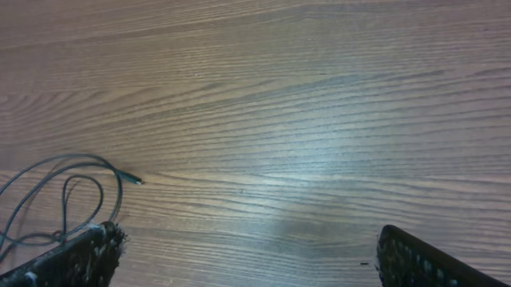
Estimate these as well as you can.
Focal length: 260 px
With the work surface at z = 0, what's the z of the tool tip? The fingertips are 0.212 meters off the work surface.
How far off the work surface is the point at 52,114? The point at 52,114 is 0.000 meters above the work surface.
